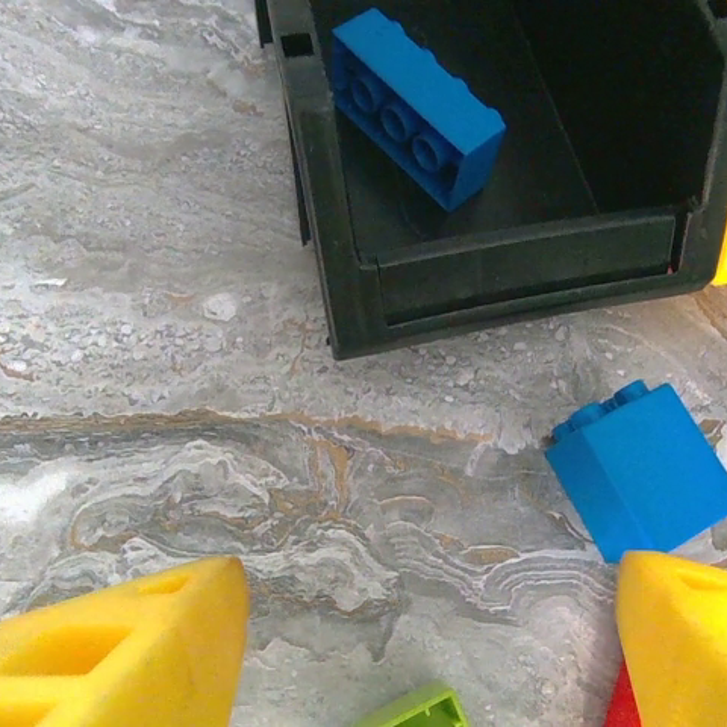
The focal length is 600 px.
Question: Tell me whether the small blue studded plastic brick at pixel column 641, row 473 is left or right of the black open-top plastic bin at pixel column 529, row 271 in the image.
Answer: right

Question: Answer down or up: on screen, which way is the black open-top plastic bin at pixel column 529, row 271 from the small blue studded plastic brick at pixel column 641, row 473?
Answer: up

